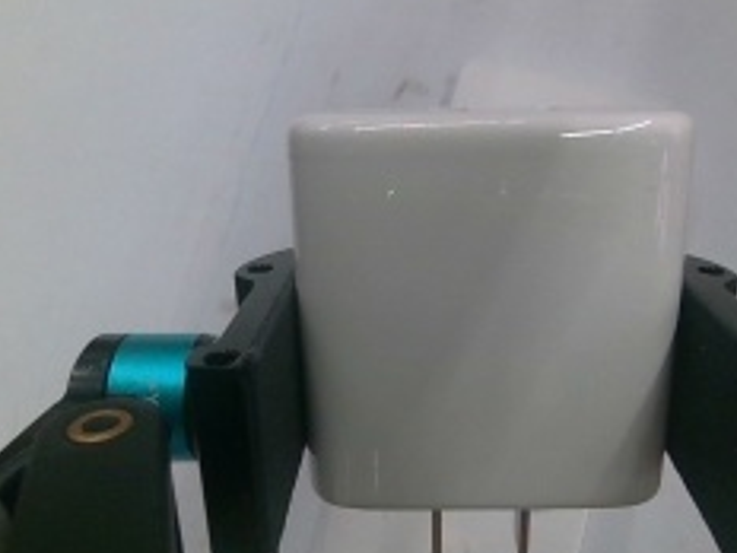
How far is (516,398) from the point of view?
88mm

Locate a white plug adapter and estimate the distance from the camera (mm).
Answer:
(484,303), 85 mm

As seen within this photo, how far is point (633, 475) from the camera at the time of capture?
89mm

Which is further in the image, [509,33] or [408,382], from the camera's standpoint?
[509,33]

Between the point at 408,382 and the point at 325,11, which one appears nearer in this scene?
the point at 408,382

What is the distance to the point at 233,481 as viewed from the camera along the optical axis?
0.253 feet

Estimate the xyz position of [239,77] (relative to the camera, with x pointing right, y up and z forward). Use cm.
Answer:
(-5.9, 9.2, 32.6)

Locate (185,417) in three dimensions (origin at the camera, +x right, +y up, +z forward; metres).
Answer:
(-0.021, -0.017, 0.083)

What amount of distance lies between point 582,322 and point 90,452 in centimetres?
5.7

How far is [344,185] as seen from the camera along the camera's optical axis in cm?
8.4

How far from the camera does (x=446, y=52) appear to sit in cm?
31.8

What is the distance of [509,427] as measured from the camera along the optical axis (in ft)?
0.292

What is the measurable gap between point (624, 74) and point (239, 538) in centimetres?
28.7

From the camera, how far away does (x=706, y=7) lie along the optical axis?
1.013ft

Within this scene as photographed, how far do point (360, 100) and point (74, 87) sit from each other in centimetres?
13.5

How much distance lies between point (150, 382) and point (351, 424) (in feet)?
0.085

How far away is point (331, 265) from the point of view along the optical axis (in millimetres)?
87

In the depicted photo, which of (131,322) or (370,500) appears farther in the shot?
(131,322)
